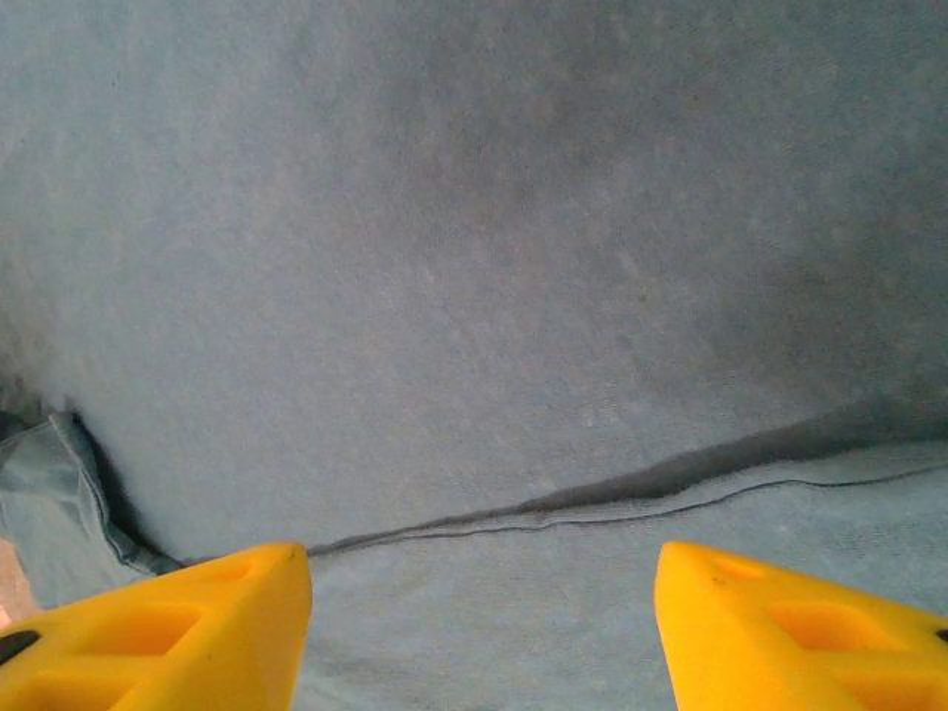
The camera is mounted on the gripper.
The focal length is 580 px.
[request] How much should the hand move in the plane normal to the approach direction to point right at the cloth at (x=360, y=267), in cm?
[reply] 3.2 centimetres left / 2.5 centimetres up.
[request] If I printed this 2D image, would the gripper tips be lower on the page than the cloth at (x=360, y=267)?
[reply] Yes.
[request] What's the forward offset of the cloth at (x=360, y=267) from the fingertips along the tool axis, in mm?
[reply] 79 millimetres.
